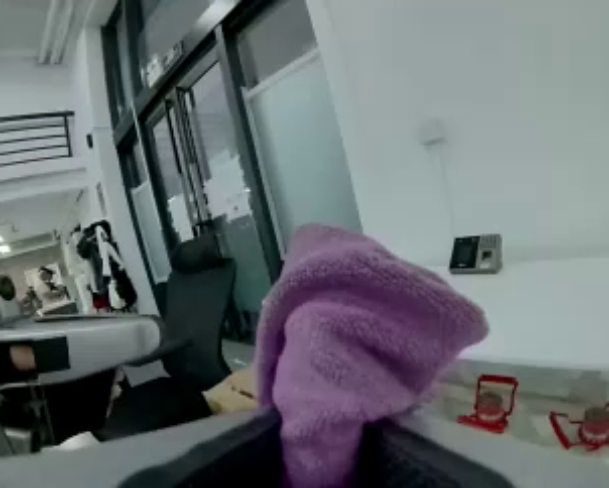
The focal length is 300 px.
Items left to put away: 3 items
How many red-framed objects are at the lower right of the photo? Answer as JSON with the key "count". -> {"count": 2}
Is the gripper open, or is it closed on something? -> The gripper is closed on something.
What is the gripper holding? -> A purple cloth
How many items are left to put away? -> 3 items
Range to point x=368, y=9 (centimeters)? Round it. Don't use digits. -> One hundred eight centimetres
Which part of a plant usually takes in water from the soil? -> The roots
